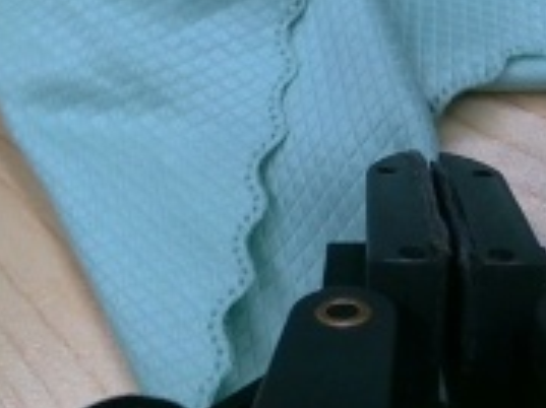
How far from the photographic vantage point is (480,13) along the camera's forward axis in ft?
0.406

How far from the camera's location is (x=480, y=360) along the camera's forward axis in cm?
7.3

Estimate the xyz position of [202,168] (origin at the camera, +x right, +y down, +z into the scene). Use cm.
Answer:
(-1.2, -0.6, 11.7)

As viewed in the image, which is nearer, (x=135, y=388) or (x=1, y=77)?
(x=135, y=388)

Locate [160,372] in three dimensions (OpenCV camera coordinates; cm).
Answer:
(-1.6, 2.4, 9.9)

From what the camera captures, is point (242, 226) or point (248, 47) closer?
point (242, 226)

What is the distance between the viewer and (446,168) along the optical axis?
94 mm

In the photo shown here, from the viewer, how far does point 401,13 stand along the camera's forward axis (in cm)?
12.8

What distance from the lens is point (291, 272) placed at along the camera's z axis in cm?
10.3

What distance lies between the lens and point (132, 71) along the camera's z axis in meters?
0.131

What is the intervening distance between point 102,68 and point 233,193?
41 mm

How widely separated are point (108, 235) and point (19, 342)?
3.2cm

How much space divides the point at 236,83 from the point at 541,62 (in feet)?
0.186

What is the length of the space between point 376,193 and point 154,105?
5.7 cm

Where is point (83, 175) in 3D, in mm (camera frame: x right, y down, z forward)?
(-33, -5, 124)

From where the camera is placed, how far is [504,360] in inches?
2.85

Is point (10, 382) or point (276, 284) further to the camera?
point (10, 382)

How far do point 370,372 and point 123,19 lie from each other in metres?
0.099

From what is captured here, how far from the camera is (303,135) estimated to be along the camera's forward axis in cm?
11.6

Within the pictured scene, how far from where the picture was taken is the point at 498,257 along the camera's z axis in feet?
0.241

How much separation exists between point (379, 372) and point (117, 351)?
0.194ft
